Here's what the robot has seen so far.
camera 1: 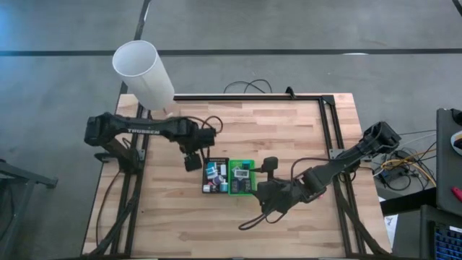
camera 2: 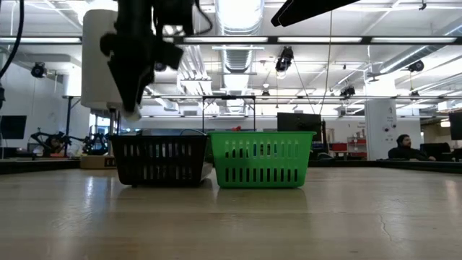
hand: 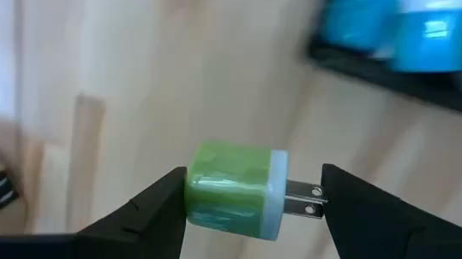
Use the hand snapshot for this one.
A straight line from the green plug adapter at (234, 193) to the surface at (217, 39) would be 5.2 inches long.
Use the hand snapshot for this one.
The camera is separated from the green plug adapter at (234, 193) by 3.5 inches.
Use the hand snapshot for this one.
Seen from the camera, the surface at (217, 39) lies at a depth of 7.5 inches.
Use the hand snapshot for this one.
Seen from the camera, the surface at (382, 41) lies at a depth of 5.7 inches.
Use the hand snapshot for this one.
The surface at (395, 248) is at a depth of 2.4 inches.
